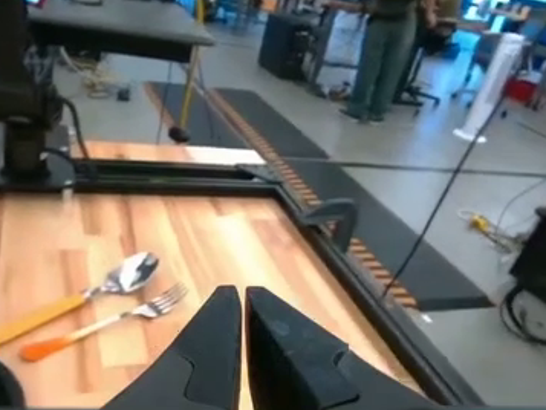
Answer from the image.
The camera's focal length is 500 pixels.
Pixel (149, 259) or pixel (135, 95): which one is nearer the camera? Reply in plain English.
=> Comparing pixel (149, 259) with pixel (135, 95), the nearer to the camera is pixel (149, 259).
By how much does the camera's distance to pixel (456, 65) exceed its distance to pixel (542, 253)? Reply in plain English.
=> Along the optical axis, pixel (456, 65) lies beyond pixel (542, 253) by 341 cm.
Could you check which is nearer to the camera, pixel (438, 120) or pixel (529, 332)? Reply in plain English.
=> Between pixel (438, 120) and pixel (529, 332), the one more in the foreground is pixel (529, 332).
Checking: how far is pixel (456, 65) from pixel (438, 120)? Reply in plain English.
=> Pixel (456, 65) and pixel (438, 120) are 106 cm apart.
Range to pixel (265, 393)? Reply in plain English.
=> The distance between the camera and pixel (265, 393) comes out to 9 cm.
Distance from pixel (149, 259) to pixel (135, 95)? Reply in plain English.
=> distance from pixel (135, 95) to pixel (149, 259) is roughly 331 cm
